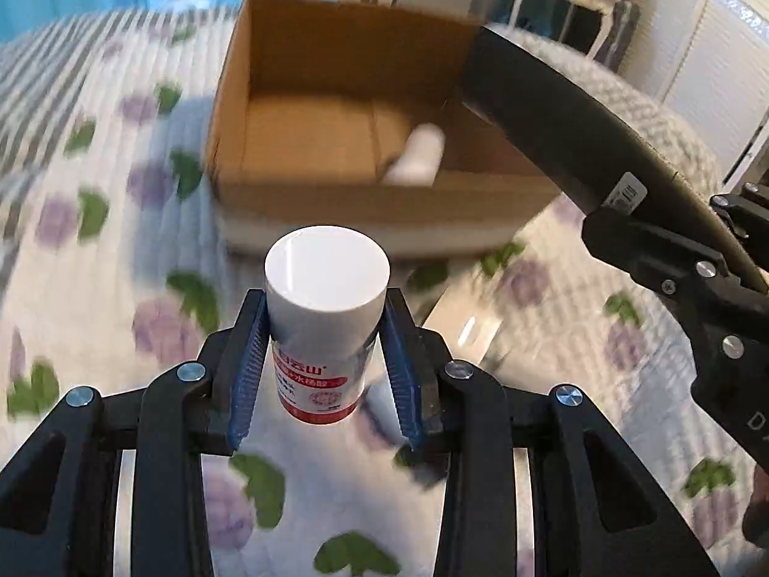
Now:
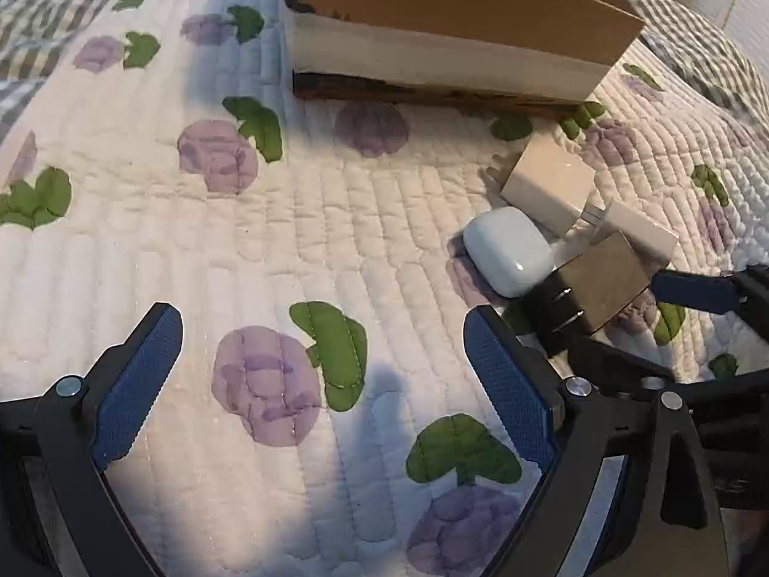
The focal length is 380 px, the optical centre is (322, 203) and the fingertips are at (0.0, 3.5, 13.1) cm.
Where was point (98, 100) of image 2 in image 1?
[63, 281]
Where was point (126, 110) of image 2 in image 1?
[87, 292]
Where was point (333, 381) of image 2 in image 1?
[261, 508]
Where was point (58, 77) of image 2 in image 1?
[26, 251]
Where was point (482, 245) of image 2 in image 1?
[381, 402]
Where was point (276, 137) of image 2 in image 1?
[213, 309]
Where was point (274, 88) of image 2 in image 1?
[211, 254]
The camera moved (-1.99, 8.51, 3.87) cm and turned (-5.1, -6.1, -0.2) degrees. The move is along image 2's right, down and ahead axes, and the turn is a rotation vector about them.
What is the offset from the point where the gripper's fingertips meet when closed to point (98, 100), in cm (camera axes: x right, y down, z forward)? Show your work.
In image 1: (63, 281)
Lens distortion: too large to triangulate
Depth ≈ 17.5 cm
Right of the camera ≈ -12.2 cm
Down from the camera ≈ -5.6 cm
Offset = (right, down, depth) - fingertips = (-12.2, -5.6, 17.5) - (0.0, 3.5, 13.1) = (-12.2, -9.1, 4.4) cm
Would the fingertips close on that exact spot? no
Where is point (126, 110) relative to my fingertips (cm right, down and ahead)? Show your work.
In image 1: (87, 292)
Lens distortion: too large to triangulate
Depth ≈ 18.0 cm
Right of the camera ≈ -10.5 cm
Down from the camera ≈ -5.0 cm
Offset = (right, down, depth) - fingertips = (-10.5, -5.0, 18.0) - (0.0, 3.5, 13.1) = (-10.5, -8.5, 4.9) cm
Would the fingertips close on that exact spot? no
